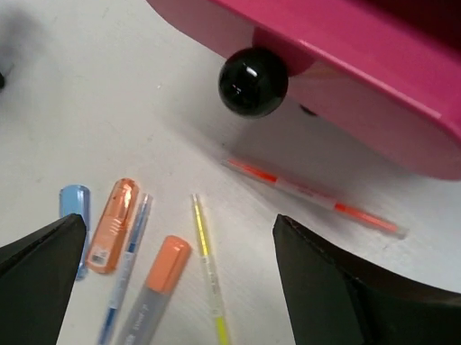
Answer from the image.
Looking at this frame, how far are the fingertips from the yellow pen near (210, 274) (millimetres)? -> 147
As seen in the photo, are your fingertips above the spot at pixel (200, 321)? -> Yes.
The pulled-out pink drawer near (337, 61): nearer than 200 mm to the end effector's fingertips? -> Yes.
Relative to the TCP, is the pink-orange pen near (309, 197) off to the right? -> Yes.
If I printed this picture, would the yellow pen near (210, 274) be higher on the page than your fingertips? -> No.
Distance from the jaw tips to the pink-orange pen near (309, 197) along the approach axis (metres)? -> 0.087
